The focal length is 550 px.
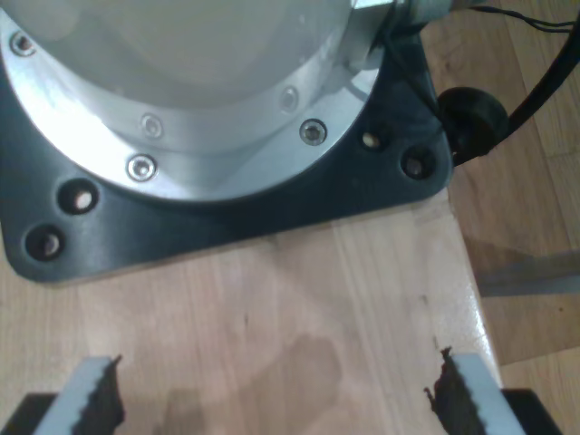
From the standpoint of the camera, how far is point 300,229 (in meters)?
0.19

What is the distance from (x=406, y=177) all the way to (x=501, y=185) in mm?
914

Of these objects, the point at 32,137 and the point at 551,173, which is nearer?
the point at 32,137

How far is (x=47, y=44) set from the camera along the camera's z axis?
8.9 cm

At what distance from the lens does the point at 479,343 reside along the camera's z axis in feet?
0.62

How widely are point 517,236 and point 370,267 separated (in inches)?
36.27

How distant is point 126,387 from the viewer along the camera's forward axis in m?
0.18

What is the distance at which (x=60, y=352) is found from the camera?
6.98 inches

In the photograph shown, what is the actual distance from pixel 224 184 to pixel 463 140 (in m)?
0.09

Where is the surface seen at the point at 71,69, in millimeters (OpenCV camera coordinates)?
(-38, -26, 96)

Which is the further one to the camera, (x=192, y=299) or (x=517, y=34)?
(x=517, y=34)

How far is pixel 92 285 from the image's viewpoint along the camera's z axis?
0.594ft

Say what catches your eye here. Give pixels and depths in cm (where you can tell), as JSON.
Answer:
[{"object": "black cable", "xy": [535, 91]}, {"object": "black base plate", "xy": [227, 218], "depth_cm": 16.5}]

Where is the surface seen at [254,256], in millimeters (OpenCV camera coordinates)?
(-13, 12, 187)

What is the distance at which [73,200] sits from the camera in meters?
0.18

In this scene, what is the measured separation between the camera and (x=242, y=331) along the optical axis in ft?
0.60

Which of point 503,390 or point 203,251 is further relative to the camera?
point 203,251

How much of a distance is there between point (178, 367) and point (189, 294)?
23 mm
